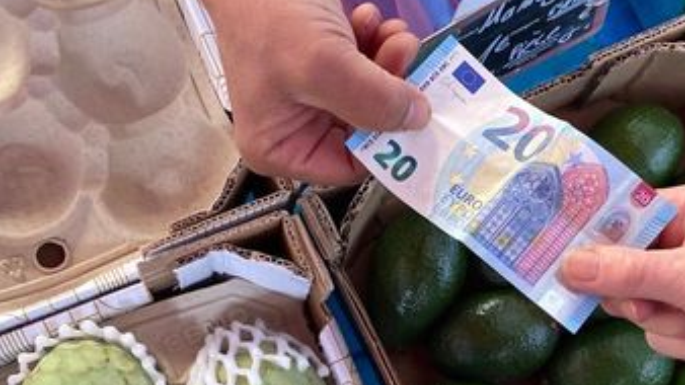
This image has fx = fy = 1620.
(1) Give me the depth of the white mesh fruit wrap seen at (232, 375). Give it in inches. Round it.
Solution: ~33 in.
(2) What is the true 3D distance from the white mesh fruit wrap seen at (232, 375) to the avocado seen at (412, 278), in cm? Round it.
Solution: ~15 cm.
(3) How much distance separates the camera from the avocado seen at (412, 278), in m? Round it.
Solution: ~0.95 m.
